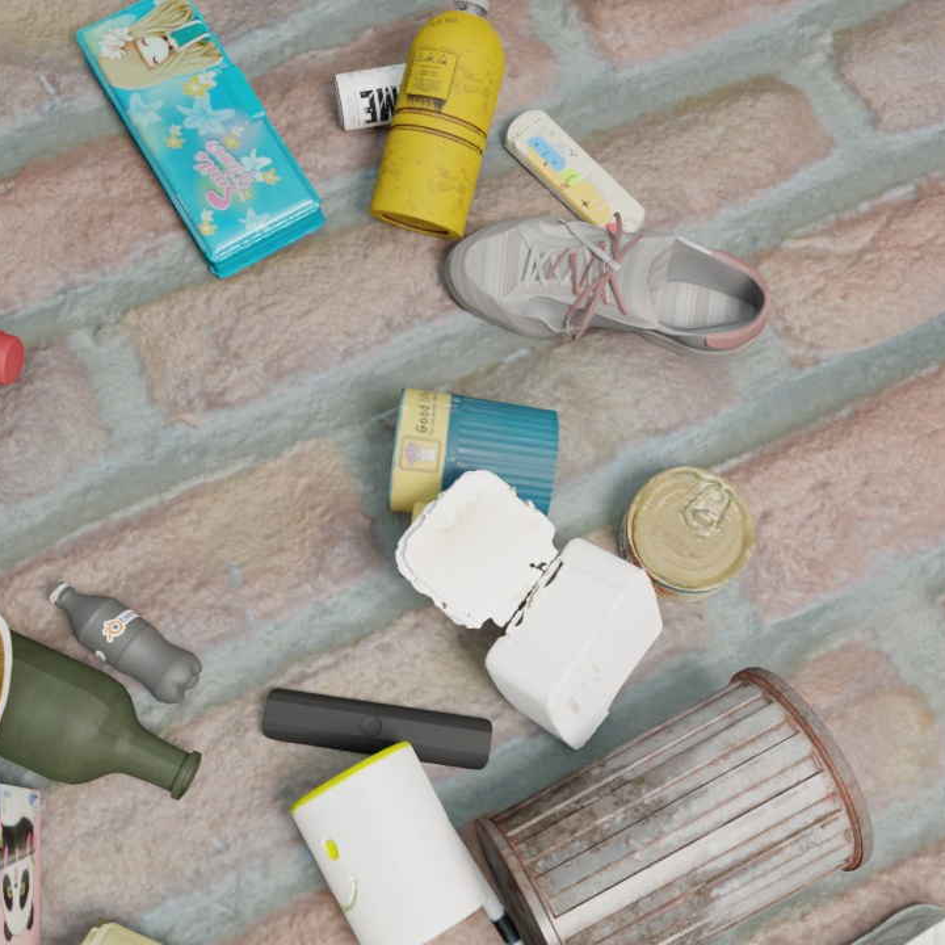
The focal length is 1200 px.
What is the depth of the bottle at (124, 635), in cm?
77.7
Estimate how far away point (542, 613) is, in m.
0.688
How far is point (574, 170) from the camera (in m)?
0.899
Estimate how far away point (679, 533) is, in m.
0.791
